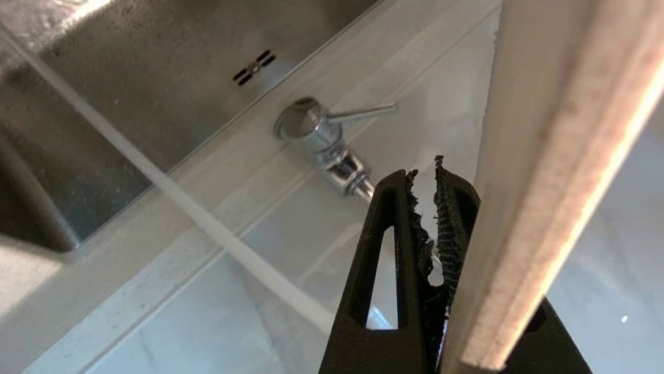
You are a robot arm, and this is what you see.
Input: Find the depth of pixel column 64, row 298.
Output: Depth: 481 mm.
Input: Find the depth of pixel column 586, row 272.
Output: Depth: 513 mm.
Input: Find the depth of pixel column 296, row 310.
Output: Depth: 532 mm.
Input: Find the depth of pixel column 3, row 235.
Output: Depth: 392 mm.
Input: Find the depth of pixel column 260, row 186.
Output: Depth: 565 mm.
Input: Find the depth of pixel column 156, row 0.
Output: Depth: 538 mm.
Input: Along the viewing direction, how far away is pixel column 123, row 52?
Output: I'd estimate 523 mm.
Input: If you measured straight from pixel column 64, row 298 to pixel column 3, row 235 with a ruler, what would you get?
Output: Approximately 114 mm.
